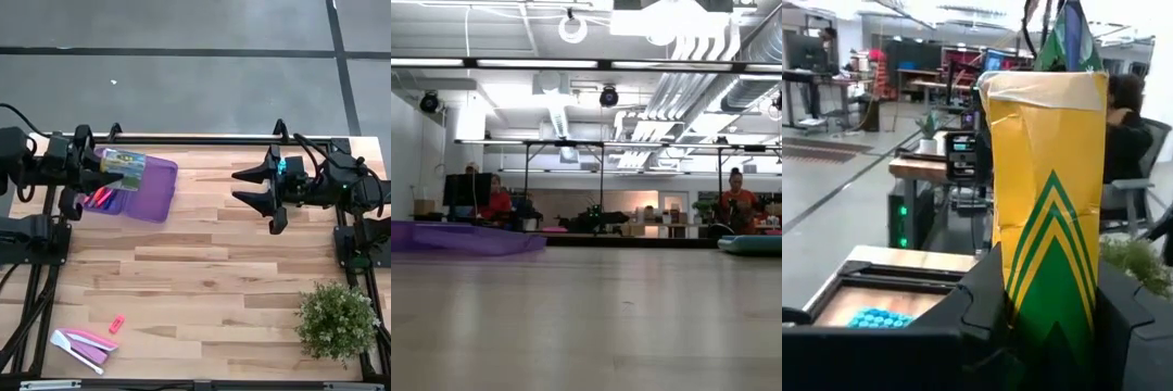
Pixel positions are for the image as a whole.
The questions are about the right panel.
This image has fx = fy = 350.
**Camera distance of the yellow-green crayon box seen at [1050, 207]? (Unit: meters)**
0.07 m

**Camera distance of the spot at pixel [834, 301]? (Unit: meters)**
0.77 m

**Camera distance of the spot at pixel [1128, 328]? (Unit: meters)**
0.06 m

**Camera distance of the spot at pixel [848, 121]? (Unit: meters)**
5.73 m

**Camera distance of the spot at pixel [870, 89]? (Unit: meters)**
5.51 m

**Camera distance of the spot at pixel [943, 211]? (Unit: meters)**
2.93 m

**I'm trying to figure out how much farther back the spot at pixel [857, 69] is than the spot at pixel [808, 345]. Any idea? (Unit: meters)**
5.37 m

